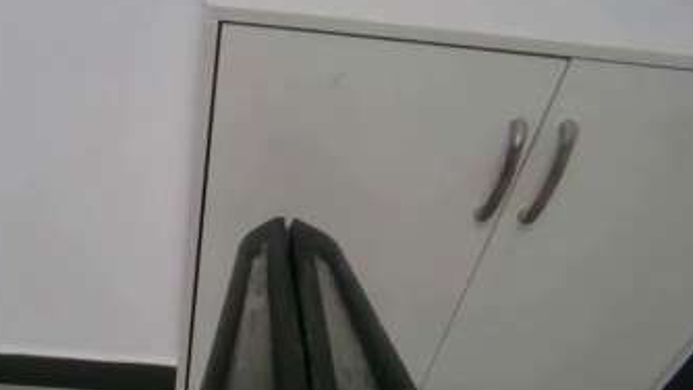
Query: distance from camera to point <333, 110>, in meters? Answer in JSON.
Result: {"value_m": 0.475}
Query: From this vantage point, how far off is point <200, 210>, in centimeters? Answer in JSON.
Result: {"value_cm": 49.3}
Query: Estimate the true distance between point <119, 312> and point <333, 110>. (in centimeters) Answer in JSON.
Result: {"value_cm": 59.1}
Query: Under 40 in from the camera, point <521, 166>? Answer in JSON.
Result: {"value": true}
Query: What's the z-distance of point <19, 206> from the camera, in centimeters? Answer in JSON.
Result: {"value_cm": 79.9}
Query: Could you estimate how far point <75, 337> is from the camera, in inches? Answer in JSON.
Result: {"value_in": 37.0}
